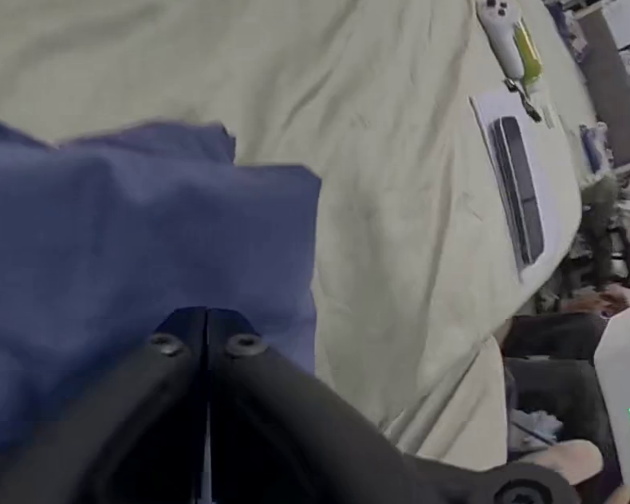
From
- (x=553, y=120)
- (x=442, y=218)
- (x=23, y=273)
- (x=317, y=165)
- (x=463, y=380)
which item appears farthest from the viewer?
(x=553, y=120)

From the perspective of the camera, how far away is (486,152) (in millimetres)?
433

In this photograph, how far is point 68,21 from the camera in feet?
0.451

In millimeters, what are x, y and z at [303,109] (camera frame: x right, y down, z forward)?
(-5, -76, 234)

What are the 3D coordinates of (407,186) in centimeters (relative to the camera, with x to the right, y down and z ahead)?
(6.3, -4.2, 30.3)

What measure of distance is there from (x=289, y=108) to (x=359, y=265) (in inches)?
3.75

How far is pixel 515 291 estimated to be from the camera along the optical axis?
450mm

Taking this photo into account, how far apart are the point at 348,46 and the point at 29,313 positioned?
0.833 ft

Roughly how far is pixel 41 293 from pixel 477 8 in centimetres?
63.7

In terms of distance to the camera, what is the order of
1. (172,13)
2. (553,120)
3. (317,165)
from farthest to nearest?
(553,120) > (317,165) > (172,13)

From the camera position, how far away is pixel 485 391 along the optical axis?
1.384ft

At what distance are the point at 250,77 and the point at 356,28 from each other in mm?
123

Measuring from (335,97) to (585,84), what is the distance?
3.278 m

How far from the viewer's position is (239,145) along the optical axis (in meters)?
0.199

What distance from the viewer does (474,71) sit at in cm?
45.1

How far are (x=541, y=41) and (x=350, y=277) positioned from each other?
6.142 ft

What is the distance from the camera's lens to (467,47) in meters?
0.454

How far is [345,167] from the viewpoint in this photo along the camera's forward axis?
0.836 feet

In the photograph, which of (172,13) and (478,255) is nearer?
(172,13)

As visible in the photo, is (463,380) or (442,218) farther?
(463,380)

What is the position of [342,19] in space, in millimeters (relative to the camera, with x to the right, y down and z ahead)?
(24, -154, 279)

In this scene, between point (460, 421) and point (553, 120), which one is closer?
point (460, 421)

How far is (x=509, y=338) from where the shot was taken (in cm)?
151.3
